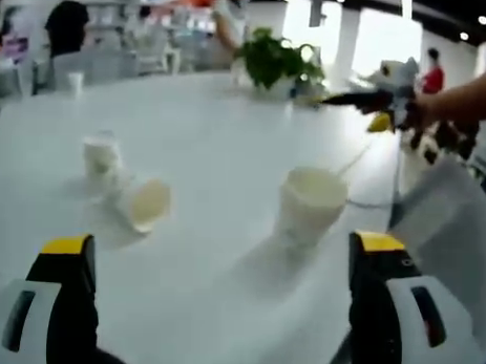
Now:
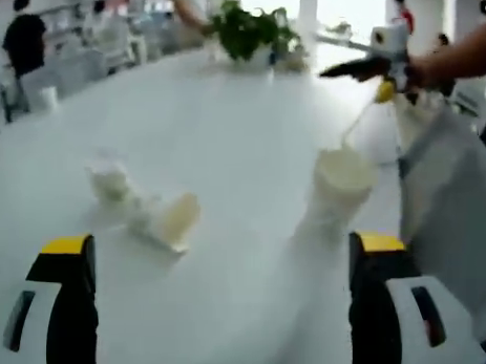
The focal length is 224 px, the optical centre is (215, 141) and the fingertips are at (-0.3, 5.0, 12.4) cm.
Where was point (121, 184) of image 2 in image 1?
[108, 160]
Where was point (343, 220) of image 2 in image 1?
[310, 243]
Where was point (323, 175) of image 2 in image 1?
[293, 192]
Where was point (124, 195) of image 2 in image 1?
[107, 170]
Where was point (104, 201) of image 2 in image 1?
[91, 174]
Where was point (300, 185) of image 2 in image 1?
[273, 202]
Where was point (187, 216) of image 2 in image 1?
[155, 201]
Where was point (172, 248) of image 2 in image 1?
[135, 227]
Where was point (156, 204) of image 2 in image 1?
[130, 183]
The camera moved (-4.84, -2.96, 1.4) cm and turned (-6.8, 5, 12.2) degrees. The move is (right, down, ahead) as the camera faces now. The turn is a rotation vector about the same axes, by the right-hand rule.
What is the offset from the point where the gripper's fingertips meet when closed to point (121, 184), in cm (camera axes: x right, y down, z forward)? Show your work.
Same point in image 1: (108, 160)
Lens distortion: small
Without the rotation = (108, 160) rotated by (6.8, -5, -12.2) degrees = (88, 159)
Parallax in x = 88 - 121 = -33 px
Pixels from centre = 88 - 215 = -127 px
Depth = (focal length * move right - pixels from centre * move ahead) / parallax = (224 * (-4.84) - (-127) * 1.4) / (-33) = (-1084.16 - (-177.8)) / (-33) = -906.36 / (-33) = 27.5 cm
Right of the camera: about -12.6 cm
Down from the camera: about 5.6 cm
Offset = (right, down, depth) - fingertips = (-12.6, 5.6, 27.5) - (-0.3, 5.0, 12.4) = (-12.3, 0.6, 15.1) cm
Between the fingers? no
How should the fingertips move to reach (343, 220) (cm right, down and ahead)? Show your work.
Same point in image 1: (310, 243)
Lens distortion: too large to triangulate
Estimated depth: about 22.1 cm
Right of the camera: about 15.1 cm
Down from the camera: about 9.4 cm
Offset = (right, down, depth) - fingertips = (15.1, 9.4, 22.1) - (-0.3, 5.0, 12.4) = (15.4, 4.4, 9.7) cm
Between the fingers? no
